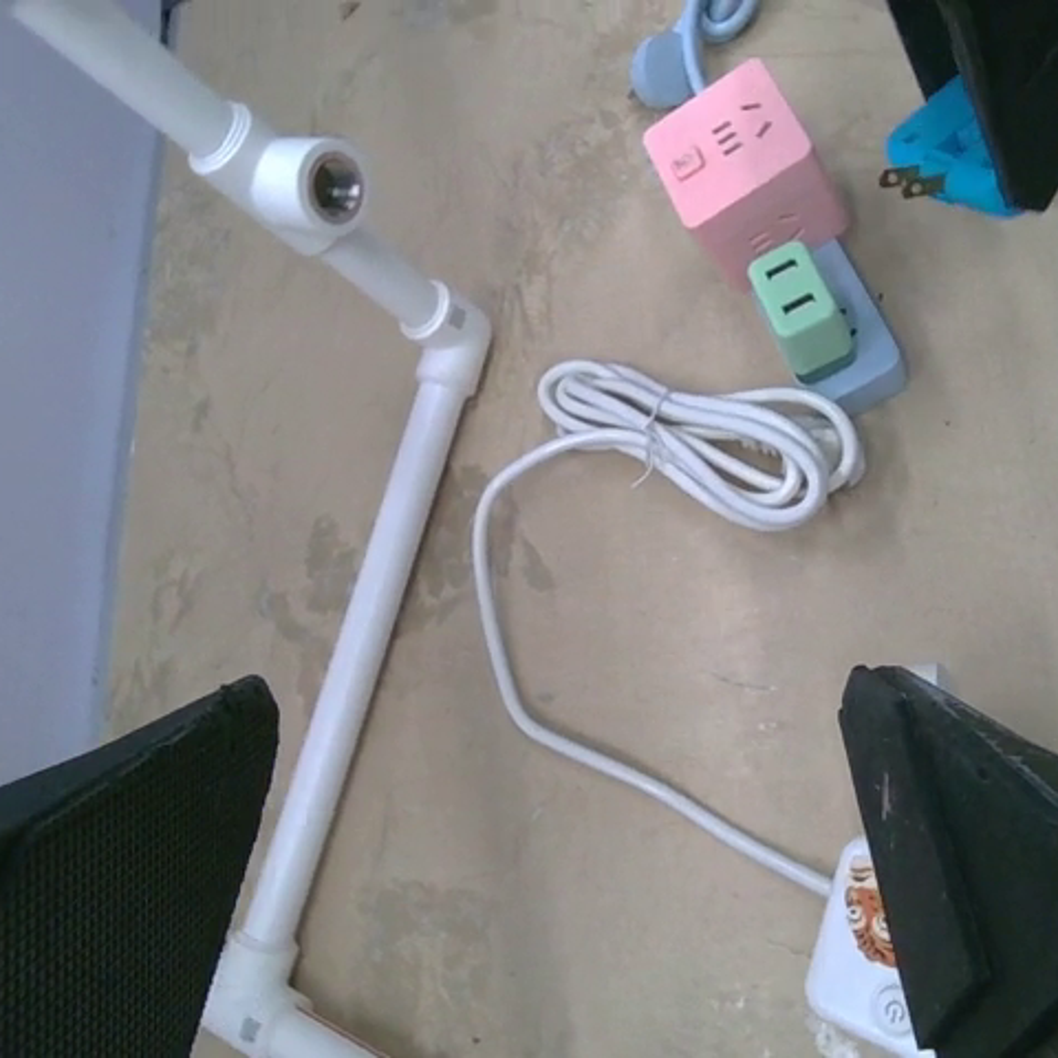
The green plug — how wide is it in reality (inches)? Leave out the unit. 1.1
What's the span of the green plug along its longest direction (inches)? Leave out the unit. 2.2
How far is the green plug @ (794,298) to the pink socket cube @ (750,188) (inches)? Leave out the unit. 1.9
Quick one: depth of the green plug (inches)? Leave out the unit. 14.4
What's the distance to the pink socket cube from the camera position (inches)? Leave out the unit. 14.7
